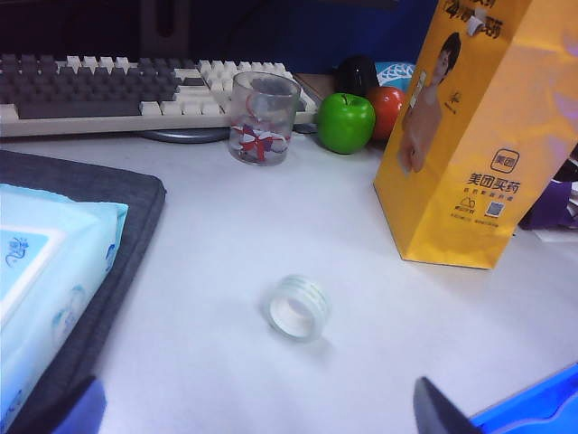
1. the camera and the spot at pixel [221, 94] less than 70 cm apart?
Yes
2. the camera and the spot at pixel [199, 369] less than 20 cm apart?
No
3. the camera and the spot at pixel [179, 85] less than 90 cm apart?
Yes
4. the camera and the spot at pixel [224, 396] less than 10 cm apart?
No
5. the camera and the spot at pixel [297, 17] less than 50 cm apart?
No
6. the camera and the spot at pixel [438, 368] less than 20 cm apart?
No
